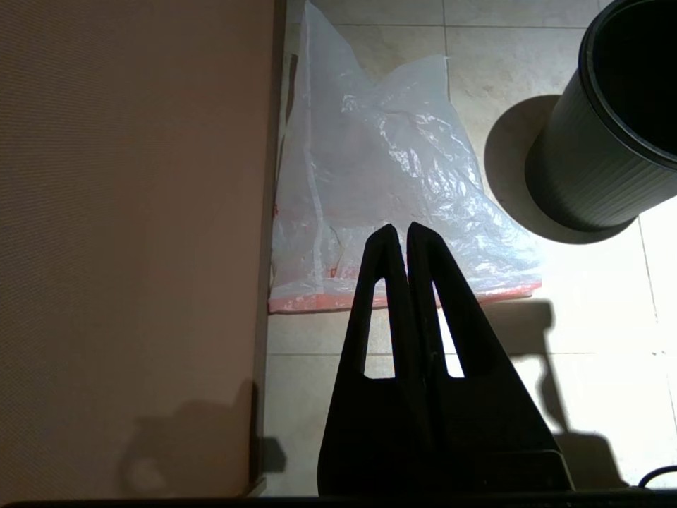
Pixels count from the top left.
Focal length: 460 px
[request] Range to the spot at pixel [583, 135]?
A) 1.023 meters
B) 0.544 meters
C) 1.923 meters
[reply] B
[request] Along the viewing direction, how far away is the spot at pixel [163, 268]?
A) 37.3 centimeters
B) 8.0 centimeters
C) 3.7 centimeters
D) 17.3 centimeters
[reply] A
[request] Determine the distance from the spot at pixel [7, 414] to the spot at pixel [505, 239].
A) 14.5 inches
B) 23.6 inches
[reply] B
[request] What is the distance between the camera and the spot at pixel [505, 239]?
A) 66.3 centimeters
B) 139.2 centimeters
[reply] A
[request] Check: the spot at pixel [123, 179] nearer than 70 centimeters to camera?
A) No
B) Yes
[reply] B
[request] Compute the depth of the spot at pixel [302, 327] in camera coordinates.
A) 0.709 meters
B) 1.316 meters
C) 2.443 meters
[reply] A
